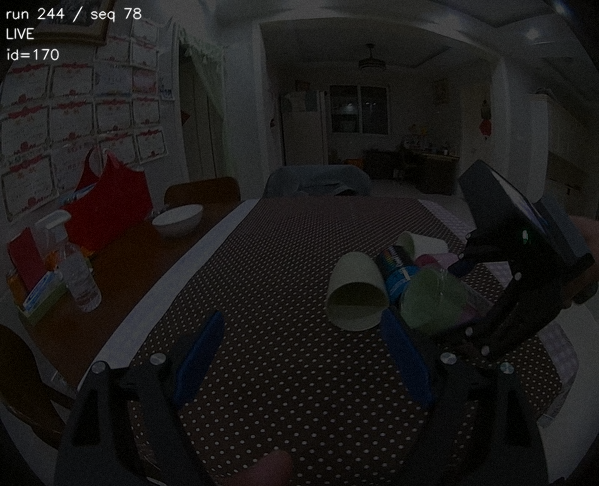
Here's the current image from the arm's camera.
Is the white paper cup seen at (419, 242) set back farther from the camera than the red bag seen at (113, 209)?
No
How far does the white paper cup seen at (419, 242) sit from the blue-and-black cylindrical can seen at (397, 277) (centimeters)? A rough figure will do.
11 centimetres
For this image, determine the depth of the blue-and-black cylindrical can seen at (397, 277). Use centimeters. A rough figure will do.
29 centimetres
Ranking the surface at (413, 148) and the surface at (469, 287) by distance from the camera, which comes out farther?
The surface at (413, 148)
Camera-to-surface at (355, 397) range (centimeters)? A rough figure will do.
20 centimetres
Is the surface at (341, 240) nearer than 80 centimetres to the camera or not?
Yes
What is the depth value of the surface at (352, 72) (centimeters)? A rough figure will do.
372 centimetres
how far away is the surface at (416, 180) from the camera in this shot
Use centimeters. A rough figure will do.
371 centimetres
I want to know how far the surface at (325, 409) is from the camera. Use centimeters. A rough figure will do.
19 centimetres
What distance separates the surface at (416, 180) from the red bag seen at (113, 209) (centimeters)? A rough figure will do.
433 centimetres
